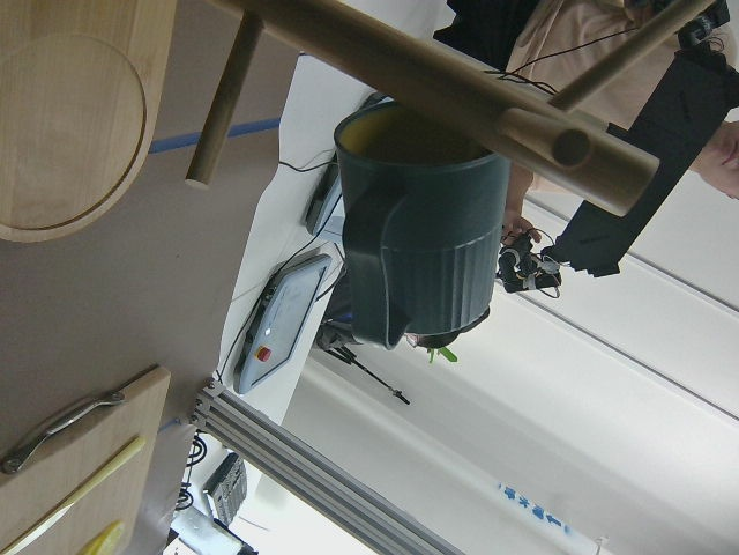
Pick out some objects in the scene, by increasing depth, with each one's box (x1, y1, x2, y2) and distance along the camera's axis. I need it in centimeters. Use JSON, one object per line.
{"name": "round wooden tray", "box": [0, 0, 174, 242], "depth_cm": 31.1}
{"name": "yellow utensil", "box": [0, 437, 145, 555], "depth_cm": 58.5}
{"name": "aluminum profile beam", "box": [191, 382, 463, 555], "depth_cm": 65.7}

